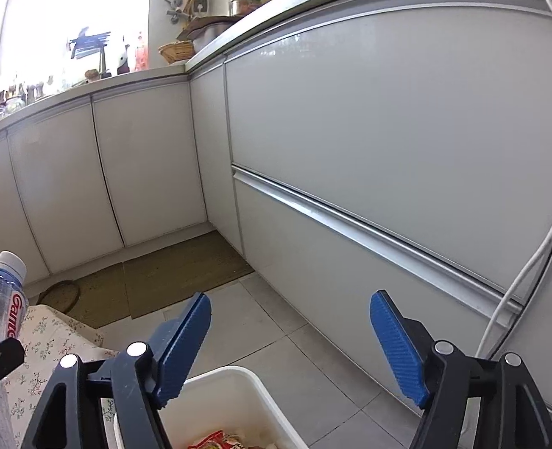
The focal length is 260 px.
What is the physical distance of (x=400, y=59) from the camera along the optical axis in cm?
22.9

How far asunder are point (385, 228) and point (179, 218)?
37.48 inches

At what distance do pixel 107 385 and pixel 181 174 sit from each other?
3.482ft

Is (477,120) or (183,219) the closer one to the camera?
(477,120)

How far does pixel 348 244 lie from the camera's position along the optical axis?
40.7cm

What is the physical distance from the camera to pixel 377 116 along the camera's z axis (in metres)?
0.288

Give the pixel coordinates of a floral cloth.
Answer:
(54, 330)

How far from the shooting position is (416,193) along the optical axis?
27.5 centimetres

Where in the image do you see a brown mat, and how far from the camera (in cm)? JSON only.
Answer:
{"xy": [177, 275], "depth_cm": 95.0}

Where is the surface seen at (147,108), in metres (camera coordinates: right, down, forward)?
(-0.499, -0.446, 0.847)

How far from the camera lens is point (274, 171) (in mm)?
546

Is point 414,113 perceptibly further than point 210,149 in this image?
No

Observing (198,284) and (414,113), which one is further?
(198,284)

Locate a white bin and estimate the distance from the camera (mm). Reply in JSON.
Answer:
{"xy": [278, 411], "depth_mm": 261}

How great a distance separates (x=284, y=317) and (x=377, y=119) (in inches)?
24.37

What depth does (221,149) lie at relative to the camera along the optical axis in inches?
30.52

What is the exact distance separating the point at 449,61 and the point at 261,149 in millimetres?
433

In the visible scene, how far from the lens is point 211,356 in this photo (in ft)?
2.055

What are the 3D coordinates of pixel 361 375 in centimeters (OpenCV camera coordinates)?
(20.5, 36.8, 53.7)

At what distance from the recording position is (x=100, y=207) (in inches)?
34.54
